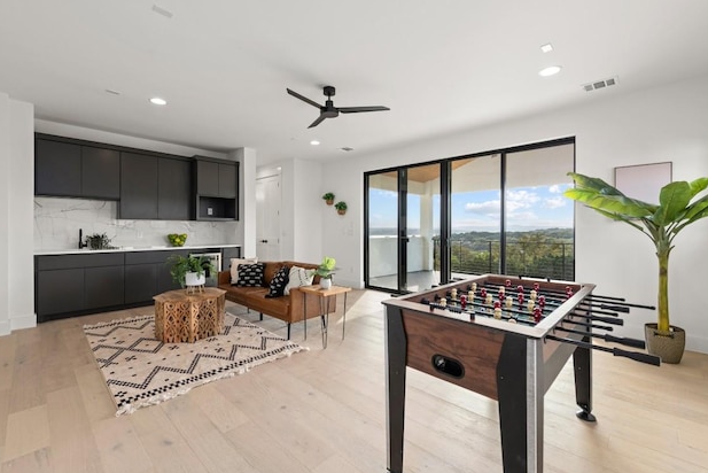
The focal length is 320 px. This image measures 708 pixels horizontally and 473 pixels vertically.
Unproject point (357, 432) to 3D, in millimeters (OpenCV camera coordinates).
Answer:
(22, 1198, 1999)

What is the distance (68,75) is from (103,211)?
2.46 m

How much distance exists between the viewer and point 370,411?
7.29ft

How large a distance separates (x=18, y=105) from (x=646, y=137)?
7.13 meters

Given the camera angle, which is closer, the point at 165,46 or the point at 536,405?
the point at 536,405

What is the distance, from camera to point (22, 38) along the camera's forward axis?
2.55 metres

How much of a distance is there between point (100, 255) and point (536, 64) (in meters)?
5.75

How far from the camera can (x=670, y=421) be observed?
210cm

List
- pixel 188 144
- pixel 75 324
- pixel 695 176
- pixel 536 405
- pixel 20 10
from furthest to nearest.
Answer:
pixel 188 144
pixel 75 324
pixel 695 176
pixel 20 10
pixel 536 405

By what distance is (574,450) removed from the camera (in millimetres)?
1830

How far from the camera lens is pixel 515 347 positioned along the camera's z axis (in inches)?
47.7

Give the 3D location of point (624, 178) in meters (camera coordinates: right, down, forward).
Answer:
(2.95, -0.63, 3.52)

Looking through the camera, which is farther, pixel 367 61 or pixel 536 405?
pixel 367 61

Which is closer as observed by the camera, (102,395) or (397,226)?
(102,395)

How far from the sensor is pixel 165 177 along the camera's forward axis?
213 inches

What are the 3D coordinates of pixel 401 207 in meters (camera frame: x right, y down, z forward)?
(0.88, -0.55, 6.04)

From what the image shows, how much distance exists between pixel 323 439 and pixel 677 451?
2.00 meters

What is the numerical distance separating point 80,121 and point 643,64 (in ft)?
21.6

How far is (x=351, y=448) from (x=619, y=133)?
13.6ft

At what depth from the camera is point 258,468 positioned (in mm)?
1695

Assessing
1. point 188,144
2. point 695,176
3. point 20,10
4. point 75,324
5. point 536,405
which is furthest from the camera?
point 188,144

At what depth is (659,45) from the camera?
102 inches

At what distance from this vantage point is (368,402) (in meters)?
2.34
